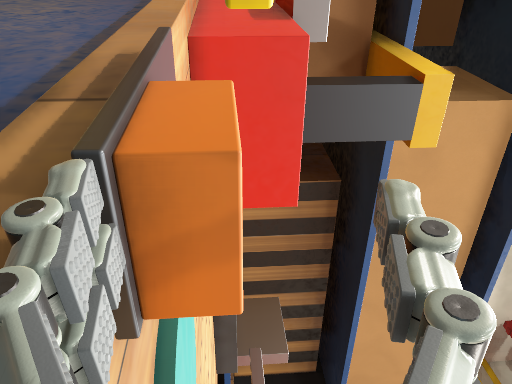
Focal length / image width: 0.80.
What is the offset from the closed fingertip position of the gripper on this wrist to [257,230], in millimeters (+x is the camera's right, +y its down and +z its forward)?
(14, 222, 2317)

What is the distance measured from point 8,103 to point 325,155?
7.574ft

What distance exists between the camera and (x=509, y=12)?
7.291ft

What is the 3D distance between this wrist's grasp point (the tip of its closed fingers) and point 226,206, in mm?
27

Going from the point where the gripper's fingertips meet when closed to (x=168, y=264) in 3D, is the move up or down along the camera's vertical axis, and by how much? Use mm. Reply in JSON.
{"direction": "down", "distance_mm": 25}

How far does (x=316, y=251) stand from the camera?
258.3 cm

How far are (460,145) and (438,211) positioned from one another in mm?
403

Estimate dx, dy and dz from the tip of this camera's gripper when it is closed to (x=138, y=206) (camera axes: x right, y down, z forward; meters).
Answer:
(-0.043, -0.002, 0.023)

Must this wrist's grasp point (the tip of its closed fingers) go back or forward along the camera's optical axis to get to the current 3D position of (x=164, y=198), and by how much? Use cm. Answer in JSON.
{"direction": "forward", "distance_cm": 2.2}

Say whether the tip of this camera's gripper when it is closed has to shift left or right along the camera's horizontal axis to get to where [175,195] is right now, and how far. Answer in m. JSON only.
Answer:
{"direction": "left", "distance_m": 0.028}

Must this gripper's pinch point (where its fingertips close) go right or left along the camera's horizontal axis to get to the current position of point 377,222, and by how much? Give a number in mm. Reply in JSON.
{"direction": "right", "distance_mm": 47}

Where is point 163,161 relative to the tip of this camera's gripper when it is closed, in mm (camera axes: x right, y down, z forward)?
(-31, -19, 13)

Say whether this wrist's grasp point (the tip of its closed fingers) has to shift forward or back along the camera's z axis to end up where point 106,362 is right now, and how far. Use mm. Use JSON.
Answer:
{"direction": "back", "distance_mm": 31}

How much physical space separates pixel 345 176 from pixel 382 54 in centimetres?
102.3

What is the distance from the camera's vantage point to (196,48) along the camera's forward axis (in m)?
0.706

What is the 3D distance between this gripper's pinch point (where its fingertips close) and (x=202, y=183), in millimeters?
28

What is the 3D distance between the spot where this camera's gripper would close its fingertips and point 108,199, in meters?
0.053

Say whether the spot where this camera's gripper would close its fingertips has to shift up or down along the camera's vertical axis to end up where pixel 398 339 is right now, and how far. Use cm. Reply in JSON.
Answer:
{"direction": "down", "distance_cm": 3.0}

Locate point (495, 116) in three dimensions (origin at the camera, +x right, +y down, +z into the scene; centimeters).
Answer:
(118.0, -37.2, 203.8)

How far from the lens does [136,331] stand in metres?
0.196
